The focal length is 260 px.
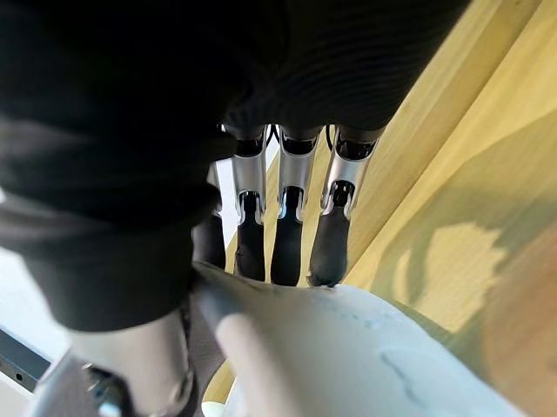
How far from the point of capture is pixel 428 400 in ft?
0.23

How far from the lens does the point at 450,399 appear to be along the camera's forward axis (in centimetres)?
7.3

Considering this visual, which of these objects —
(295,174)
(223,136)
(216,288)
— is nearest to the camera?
(223,136)

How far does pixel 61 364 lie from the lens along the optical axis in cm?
6.4

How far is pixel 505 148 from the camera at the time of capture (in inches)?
4.66

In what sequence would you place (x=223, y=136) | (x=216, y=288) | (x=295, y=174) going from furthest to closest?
(x=295, y=174)
(x=216, y=288)
(x=223, y=136)

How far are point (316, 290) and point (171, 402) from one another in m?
0.06

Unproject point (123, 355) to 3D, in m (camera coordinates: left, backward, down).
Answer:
(0.035, -0.062, 0.032)

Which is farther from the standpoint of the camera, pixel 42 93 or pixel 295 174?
pixel 295 174

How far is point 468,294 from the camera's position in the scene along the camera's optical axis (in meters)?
0.11

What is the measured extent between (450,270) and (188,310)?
0.12 meters

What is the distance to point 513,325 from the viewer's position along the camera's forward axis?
0.09 m

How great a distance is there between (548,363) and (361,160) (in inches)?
3.36

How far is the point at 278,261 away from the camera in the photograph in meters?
0.14

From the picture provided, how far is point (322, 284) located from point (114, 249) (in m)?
0.10

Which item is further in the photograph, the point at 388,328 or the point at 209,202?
the point at 388,328

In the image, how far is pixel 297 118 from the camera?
0.07 metres

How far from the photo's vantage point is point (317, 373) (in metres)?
0.07

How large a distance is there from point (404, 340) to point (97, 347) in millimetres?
91

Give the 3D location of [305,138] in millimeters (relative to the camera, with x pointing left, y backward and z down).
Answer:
(-15, -115, -36)

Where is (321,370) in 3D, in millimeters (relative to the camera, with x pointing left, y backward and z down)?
(-13, -68, 38)

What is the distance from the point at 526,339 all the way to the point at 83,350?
12.5 cm

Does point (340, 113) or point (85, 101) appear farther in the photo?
point (340, 113)
